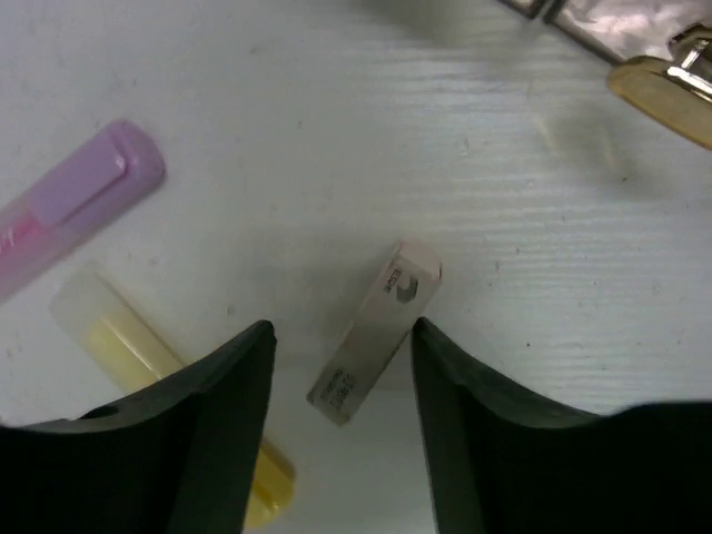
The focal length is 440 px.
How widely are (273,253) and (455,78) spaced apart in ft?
0.280

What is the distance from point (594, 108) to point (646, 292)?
62 millimetres

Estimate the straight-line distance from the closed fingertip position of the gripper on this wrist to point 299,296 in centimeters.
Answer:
2.3

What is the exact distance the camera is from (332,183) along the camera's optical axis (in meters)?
0.152

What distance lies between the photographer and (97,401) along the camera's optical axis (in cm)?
18.5

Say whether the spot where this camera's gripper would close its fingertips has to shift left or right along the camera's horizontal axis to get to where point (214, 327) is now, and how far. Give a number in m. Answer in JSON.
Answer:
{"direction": "left", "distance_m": 0.050}

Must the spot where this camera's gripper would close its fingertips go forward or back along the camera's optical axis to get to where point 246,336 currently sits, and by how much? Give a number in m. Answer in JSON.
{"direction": "back", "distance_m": 0.024}

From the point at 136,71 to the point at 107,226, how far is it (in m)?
0.058

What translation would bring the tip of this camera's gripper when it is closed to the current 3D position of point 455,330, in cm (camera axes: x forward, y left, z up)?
(0.7, -4.0, -0.2)

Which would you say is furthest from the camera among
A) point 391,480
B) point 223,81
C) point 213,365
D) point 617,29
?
point 391,480

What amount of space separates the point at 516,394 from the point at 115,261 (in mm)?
155

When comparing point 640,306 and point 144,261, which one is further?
point 144,261

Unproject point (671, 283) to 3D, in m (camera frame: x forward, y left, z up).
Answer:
(0.142, -0.102, -0.004)

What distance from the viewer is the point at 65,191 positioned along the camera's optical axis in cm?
15.0

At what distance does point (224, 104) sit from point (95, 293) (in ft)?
0.300

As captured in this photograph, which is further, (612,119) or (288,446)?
(288,446)

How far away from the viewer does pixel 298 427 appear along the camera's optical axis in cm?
17.3

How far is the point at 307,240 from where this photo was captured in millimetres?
157

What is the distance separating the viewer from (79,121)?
0.527ft

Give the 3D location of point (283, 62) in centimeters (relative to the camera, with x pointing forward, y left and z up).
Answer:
(14.6, 2.5, 6.9)

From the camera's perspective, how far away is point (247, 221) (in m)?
0.159

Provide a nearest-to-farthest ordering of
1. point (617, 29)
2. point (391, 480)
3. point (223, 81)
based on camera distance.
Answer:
1. point (617, 29)
2. point (223, 81)
3. point (391, 480)

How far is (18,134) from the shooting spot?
0.165 m

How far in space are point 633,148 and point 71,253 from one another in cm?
20.5

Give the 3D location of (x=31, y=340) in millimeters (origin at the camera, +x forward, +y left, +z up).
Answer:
(183, 138, -30)

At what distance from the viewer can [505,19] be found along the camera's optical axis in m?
0.134
